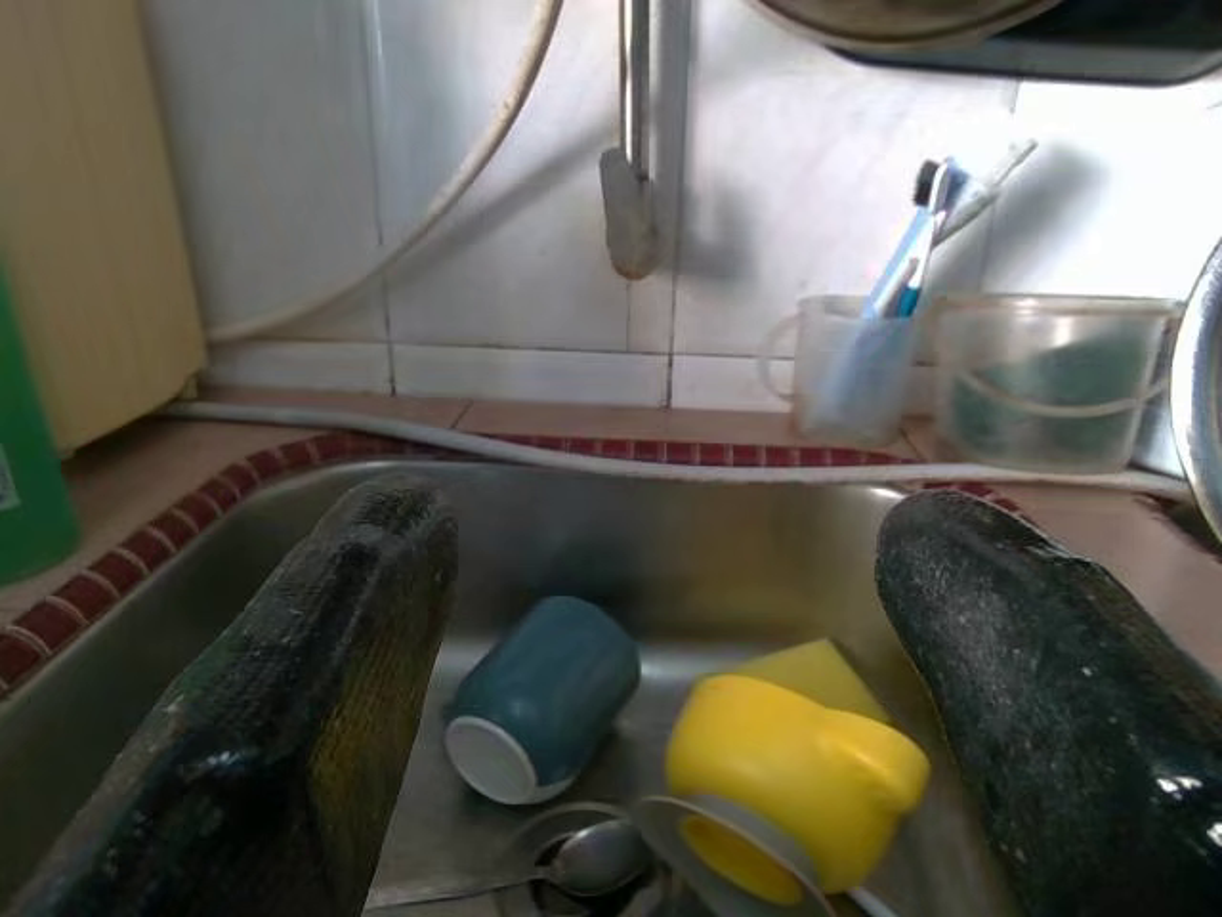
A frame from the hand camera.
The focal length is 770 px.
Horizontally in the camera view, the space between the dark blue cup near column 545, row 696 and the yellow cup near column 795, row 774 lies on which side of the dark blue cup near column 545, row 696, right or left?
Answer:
Right.
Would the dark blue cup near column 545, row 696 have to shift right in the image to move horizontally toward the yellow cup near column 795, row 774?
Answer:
Yes.
